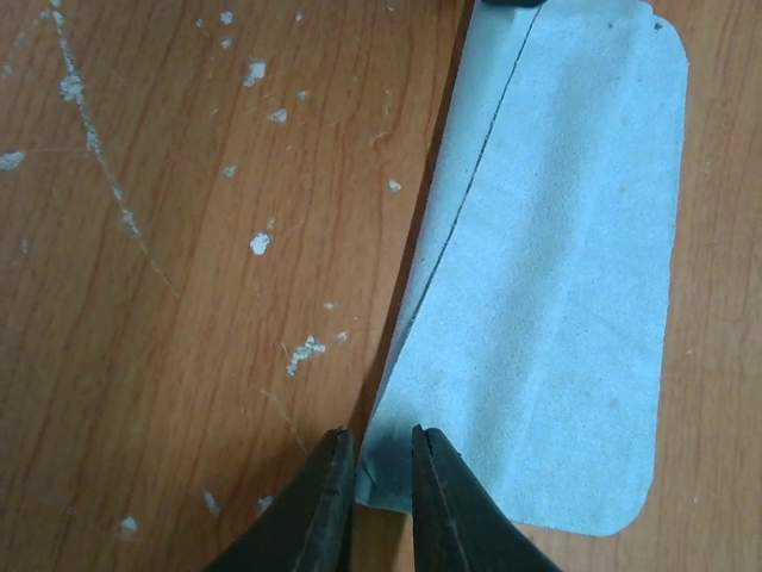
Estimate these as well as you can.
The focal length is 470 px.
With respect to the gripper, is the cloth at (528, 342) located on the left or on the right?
right
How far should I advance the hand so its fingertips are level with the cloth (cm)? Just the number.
2.0
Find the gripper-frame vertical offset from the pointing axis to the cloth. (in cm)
up 1.6
